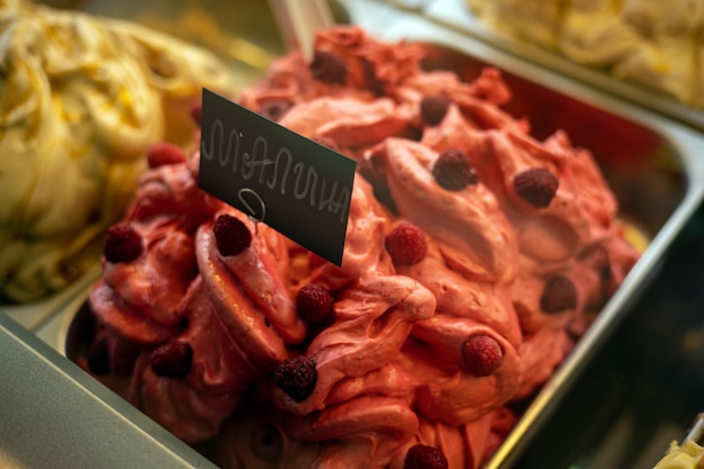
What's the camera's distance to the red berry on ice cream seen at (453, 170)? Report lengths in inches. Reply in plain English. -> That's 20.9 inches.
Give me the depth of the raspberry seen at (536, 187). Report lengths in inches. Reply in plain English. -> 21.5 inches, roughly.
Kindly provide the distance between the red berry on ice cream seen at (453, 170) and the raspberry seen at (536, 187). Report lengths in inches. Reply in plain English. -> Close to 1.7 inches.
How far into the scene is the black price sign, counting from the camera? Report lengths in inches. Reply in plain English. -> Estimated at 18.7 inches.
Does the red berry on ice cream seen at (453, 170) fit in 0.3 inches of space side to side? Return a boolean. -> False
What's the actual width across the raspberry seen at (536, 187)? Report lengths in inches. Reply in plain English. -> About 0.7 inches across.
